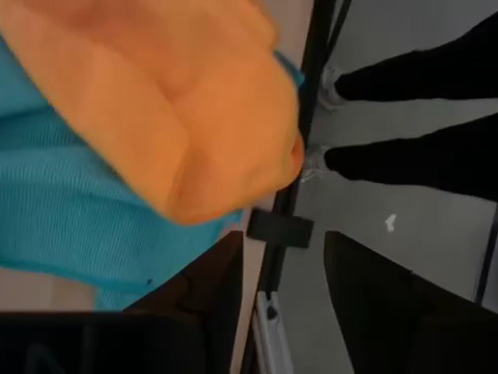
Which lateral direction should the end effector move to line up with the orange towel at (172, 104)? Left
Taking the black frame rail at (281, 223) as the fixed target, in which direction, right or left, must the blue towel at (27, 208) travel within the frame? Right
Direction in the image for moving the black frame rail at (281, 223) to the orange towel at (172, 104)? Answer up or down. Up
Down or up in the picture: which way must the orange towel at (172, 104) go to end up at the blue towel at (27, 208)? Down
